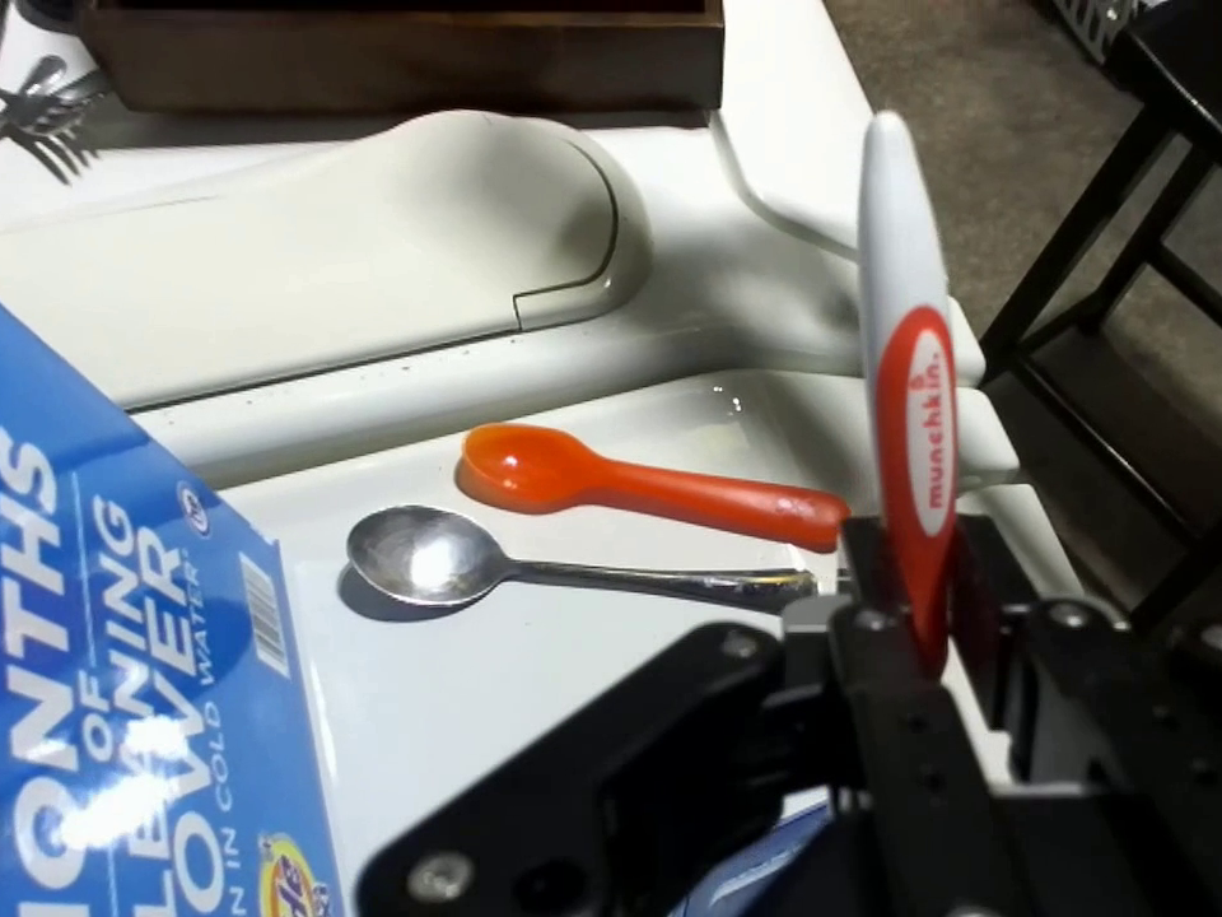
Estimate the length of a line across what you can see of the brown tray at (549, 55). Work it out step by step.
Real span ≈ 29.0 cm
Edge pixels: (94, 57), (722, 57)
Span in the image = 722 - 94 = 628 px
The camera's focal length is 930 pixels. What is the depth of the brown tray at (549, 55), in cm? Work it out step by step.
Distance from the camera = focal length * real span / span in the image = 930 * 29.0 / 628 = 42.9 cm
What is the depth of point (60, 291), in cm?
40.7
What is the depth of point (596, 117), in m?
0.488
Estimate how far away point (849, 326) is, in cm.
46.8
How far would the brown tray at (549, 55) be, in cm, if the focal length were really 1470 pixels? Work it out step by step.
Distance from the camera = focal length * real span / span in the image = 1470 * 29.0 / 628 = 67.9 cm
